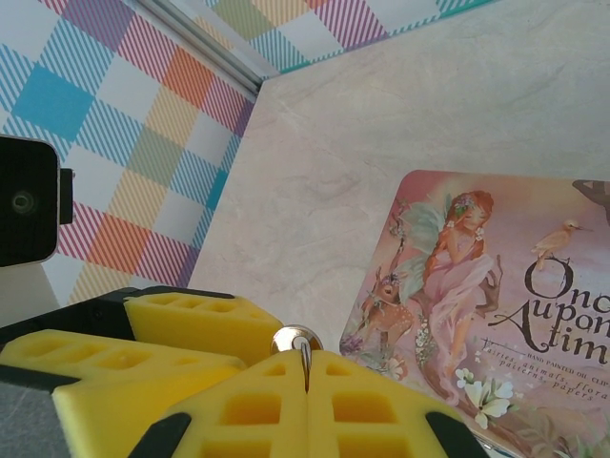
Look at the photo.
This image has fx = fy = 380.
<question>In the actual world, the spot at (x=46, y=350) is how far from the spot at (x=486, y=38) in mm? Answer in JSON.</question>
<answer>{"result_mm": 517}</answer>
<question>Could you estimate how far the spot at (x=255, y=398) is from the camera in mm? Answer in JSON.</question>
<answer>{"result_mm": 71}</answer>
<question>What is the distance between the camera and the spot at (x=388, y=284) in mm? Answer in JSON.</question>
<answer>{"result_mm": 312}</answer>
<question>Estimate the true distance between the spot at (x=117, y=168) and the spot at (x=388, y=284). (in mm) Answer in JSON.</question>
<answer>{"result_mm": 544}</answer>
<question>What's the z-distance of the spot at (x=120, y=266) from the camera in mm? Answer in JSON.</question>
<answer>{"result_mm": 666}</answer>
<question>Distance between the spot at (x=120, y=266) and the spot at (x=255, y=398) please
(in mm) Answer in JSON.</question>
<answer>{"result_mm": 673}</answer>
